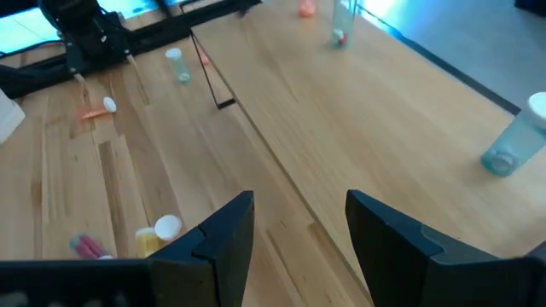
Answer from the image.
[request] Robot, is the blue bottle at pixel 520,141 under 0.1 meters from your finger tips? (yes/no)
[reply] No.
